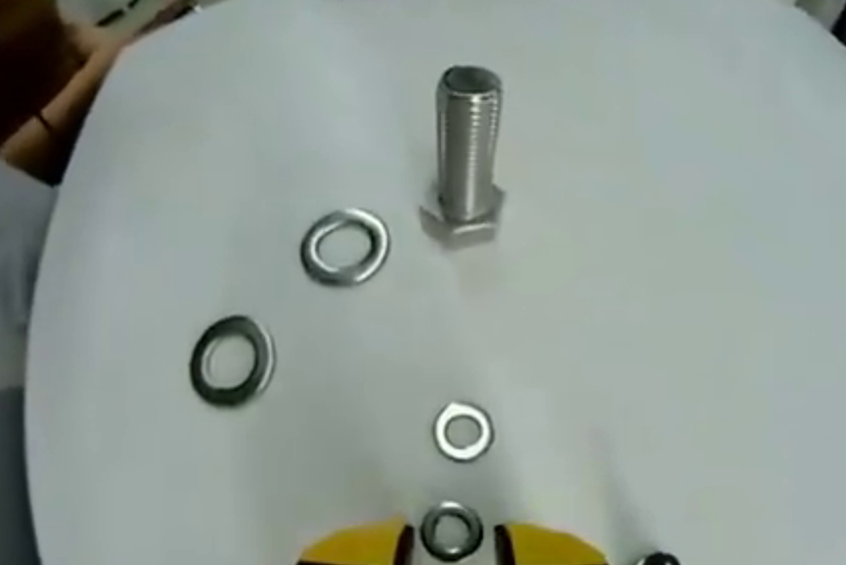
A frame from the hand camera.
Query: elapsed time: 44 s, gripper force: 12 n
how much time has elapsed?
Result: 44 seconds
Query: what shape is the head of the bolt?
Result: it's hexagonal.
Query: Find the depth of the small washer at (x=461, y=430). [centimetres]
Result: approximately 13.5 cm
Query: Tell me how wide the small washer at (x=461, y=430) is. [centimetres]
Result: approximately 1.9 cm
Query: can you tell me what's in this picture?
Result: a silver bolt stands on its head on a white table with several metal rings around it, while yellow gripper fingers reach in from the bottom edge.
